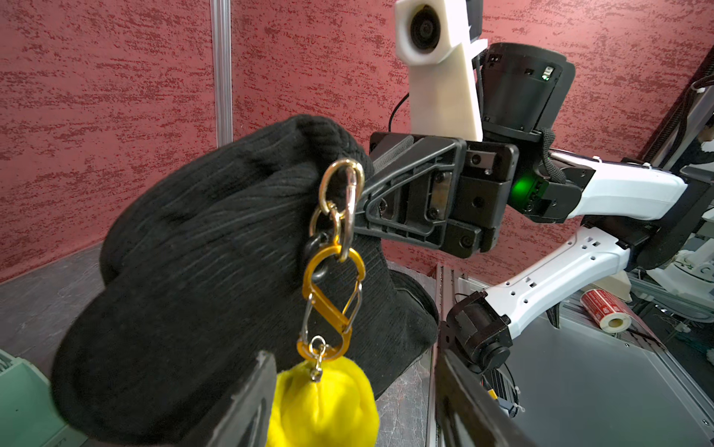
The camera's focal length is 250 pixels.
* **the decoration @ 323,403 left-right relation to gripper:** Left
